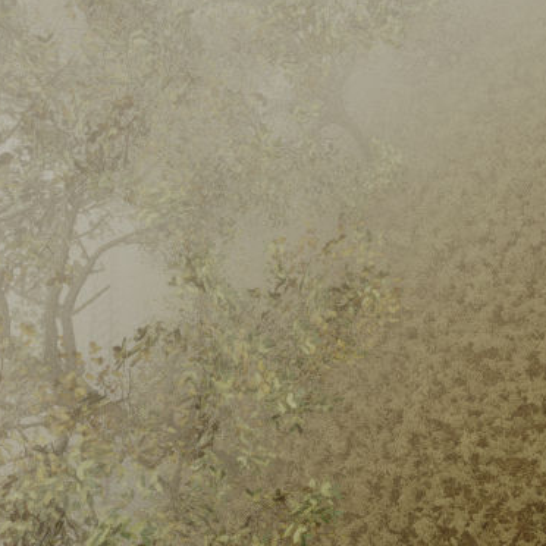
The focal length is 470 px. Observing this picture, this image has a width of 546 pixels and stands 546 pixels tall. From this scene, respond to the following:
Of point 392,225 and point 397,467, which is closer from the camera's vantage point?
point 397,467

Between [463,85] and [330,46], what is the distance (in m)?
8.83

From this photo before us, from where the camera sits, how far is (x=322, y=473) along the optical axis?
12.7m

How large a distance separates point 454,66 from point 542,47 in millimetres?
3532

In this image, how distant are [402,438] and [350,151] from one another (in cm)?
1380

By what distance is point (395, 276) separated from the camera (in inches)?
594

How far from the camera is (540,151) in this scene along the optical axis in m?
14.8

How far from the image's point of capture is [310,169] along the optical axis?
16.2 meters

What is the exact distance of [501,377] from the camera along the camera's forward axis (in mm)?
11424

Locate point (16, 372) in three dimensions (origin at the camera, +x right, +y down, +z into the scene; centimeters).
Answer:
(-542, 215, 973)

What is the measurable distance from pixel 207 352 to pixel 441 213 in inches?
379

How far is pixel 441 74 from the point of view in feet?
69.2

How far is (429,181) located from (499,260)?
4.80 m

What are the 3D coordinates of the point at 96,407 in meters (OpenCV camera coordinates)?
(-2.82, 2.18, 7.25)

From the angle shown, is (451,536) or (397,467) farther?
(397,467)

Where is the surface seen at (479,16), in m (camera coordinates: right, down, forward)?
(8.45, -10.19, 21.15)

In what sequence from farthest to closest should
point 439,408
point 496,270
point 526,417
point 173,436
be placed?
point 496,270 > point 173,436 > point 439,408 > point 526,417

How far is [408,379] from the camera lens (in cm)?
1296

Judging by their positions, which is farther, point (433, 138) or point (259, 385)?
point (433, 138)

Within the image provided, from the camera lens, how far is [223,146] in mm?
13015

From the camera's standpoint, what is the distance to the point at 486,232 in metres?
14.4

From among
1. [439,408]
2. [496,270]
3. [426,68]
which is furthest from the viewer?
[426,68]

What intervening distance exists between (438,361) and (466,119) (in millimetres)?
9738
